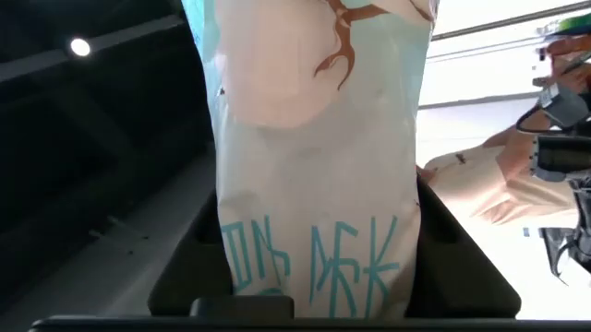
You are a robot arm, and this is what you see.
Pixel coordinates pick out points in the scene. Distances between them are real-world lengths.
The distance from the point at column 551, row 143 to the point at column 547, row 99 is two inches.
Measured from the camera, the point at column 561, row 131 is fifteen inches away.
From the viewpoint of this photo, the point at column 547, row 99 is fifteen inches away.
